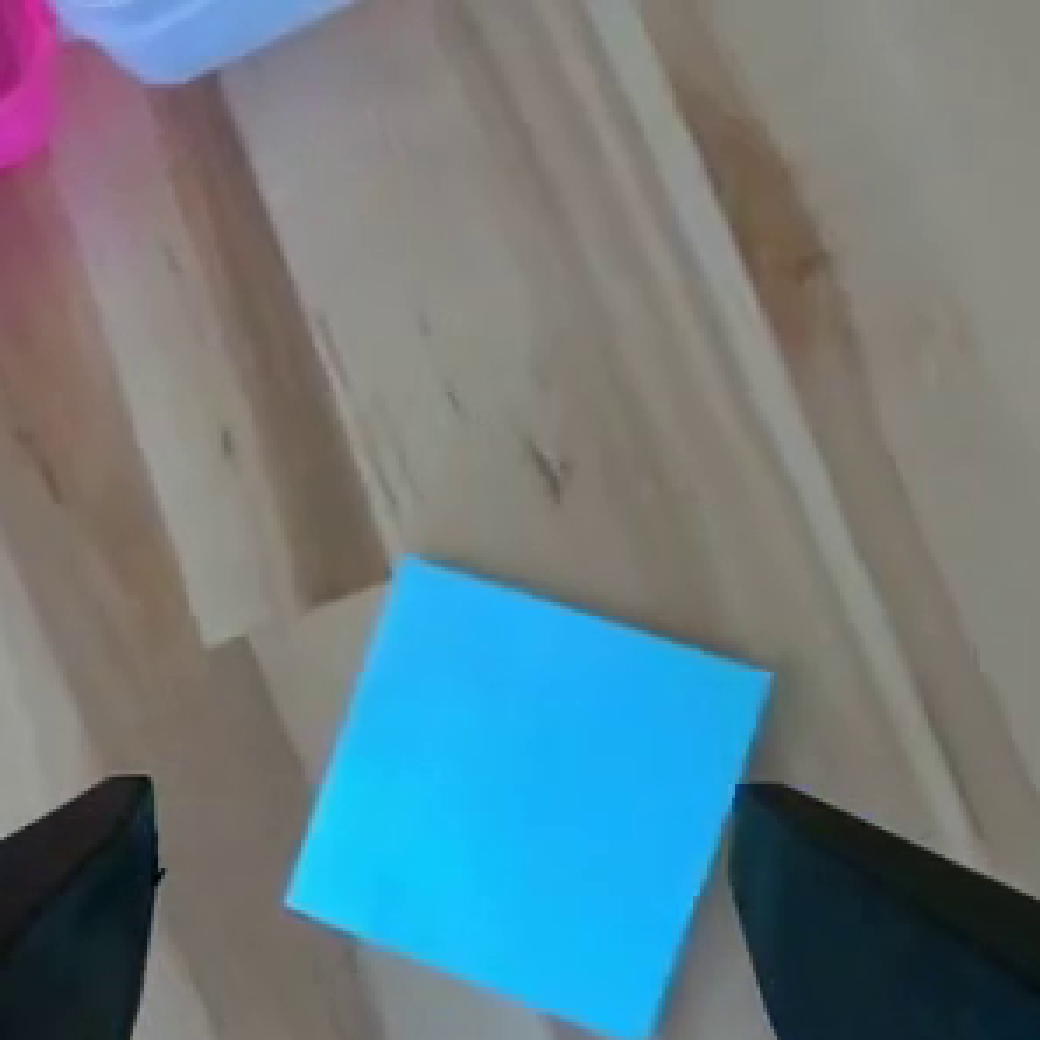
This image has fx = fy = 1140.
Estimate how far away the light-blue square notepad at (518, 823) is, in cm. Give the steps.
Physical span ≈ 7.7 cm
Edge pixels: (466, 980), (588, 614)
Span in pixels = √((588 - 466)² + (980 - 614)²) = 386 px
Distance = focal length · physical span / span in pixels = 1140 · 7.7 / 386 = 22.7 cm
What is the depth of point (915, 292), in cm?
22.4
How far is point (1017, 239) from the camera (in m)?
0.220
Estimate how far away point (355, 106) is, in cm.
24.9
